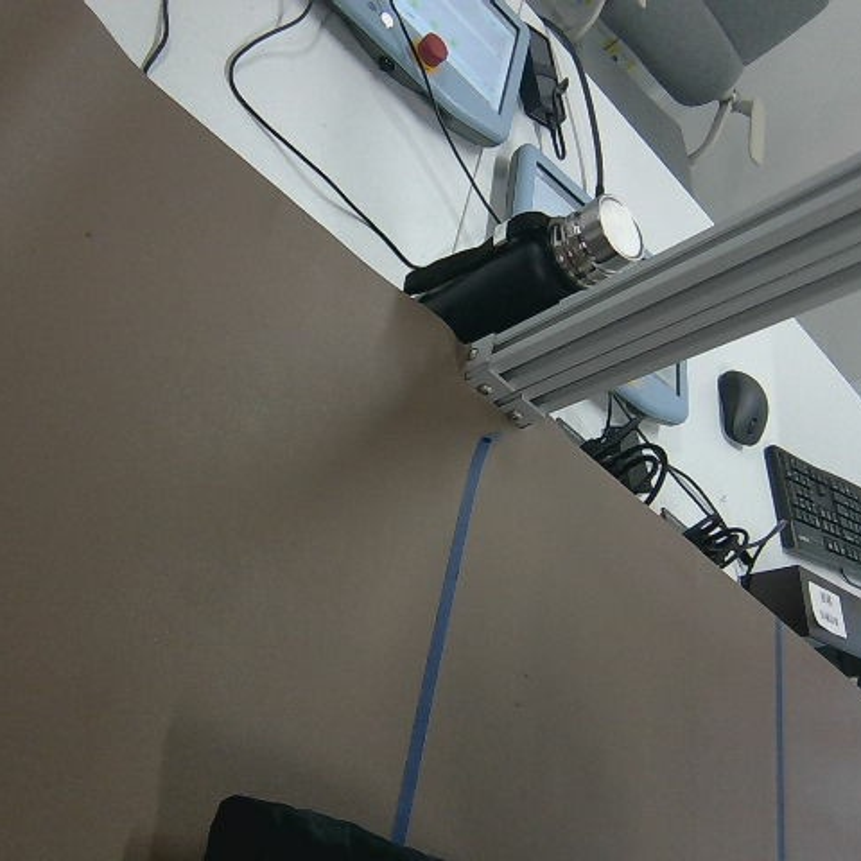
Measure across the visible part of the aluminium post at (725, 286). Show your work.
Actual span ≈ 6.4 cm
Edge pixels: (699, 234), (749, 334)
Span in pixels = √((749 - 699)² + (334 - 234)²) = 112 px
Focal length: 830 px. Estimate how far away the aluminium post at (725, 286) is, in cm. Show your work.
Distance from the camera = focal length × actual span / span in pixels = 830 × 6.4 / 112 = 47.4 cm
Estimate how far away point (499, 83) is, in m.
0.897
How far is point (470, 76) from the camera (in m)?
0.862
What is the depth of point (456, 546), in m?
0.522
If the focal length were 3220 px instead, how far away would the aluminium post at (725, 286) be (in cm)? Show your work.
Distance from the camera = focal length × actual span / span in pixels = 3220 × 6.4 / 112 = 184.0 cm
